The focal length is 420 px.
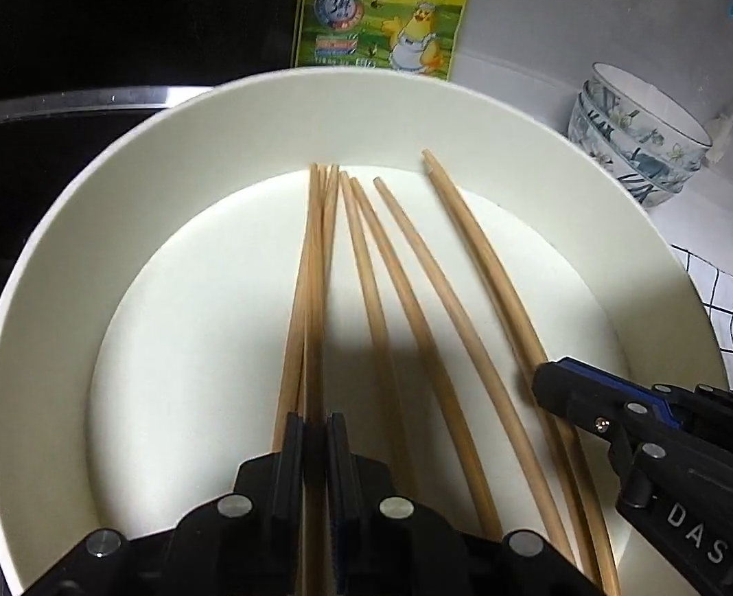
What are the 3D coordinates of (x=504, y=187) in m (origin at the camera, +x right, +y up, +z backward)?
(0.079, 0.062, -0.223)

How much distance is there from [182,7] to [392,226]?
0.649 ft

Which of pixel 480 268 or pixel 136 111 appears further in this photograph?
pixel 136 111

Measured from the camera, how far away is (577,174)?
0.646 ft

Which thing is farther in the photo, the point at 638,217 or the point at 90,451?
the point at 638,217

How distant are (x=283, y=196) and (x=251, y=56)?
5.05 inches

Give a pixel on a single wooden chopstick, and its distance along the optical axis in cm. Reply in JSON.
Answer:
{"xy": [314, 340], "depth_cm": 16.1}

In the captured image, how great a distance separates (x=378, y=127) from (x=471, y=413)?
0.143 m

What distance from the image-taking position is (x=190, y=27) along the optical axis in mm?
217

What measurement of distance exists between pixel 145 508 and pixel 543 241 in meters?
0.235

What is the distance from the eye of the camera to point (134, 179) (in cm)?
13.7

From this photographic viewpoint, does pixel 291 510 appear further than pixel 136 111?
No

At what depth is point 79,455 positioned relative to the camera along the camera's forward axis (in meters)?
0.115

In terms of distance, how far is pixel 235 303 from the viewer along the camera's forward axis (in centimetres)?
16.6

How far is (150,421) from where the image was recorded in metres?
0.134

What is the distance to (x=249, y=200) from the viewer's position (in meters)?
0.193

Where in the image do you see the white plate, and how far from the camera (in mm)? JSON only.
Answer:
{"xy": [40, 305], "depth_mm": 102}

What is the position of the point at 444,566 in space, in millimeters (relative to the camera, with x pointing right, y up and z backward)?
(15, -45, -61)

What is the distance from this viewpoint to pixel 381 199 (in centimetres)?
21.2
